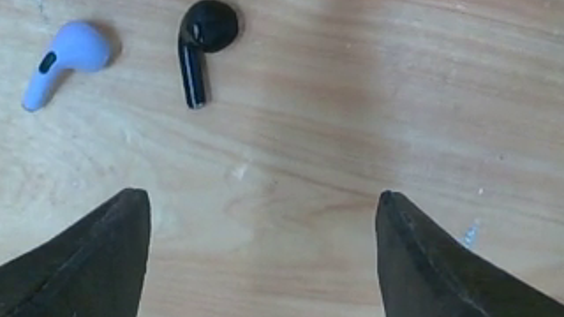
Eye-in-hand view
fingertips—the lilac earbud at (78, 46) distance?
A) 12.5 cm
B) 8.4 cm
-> B
